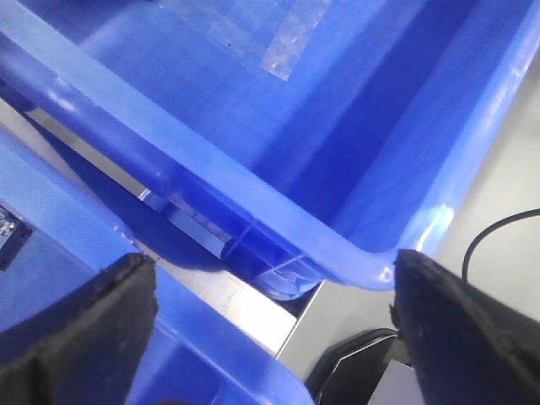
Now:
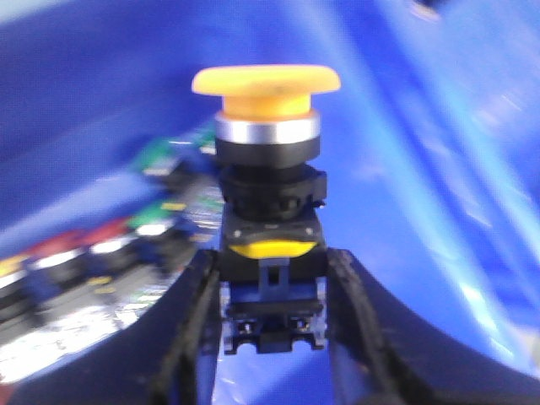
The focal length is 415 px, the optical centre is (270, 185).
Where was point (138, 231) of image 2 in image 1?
out of view
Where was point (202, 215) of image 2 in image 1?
out of view
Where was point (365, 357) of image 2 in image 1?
on the gripper
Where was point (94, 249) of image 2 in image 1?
out of view
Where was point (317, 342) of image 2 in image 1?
moved
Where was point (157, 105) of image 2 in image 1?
out of view
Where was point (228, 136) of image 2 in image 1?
out of view
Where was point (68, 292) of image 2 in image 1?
out of view
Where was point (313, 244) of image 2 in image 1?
moved
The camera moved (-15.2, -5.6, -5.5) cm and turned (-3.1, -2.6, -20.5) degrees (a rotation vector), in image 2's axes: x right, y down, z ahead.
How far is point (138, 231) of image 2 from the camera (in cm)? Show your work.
Match in image 1: out of view, so can't triangulate
Depth by eye: about 28.2 cm
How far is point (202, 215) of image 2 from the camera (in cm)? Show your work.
Match in image 1: out of view, so can't triangulate
Depth by eye: about 29.1 cm
